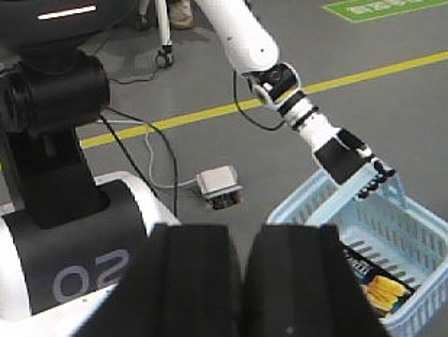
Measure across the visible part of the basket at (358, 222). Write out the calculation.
Physical span ~ 31.1 cm
Endpoints: (311, 177), (443, 304)
Span in the image = sqrt((443 - 311)**2 + (304 - 177)**2) = 183 px
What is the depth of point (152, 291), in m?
0.097
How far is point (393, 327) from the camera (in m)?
1.155
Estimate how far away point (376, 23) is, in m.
3.366
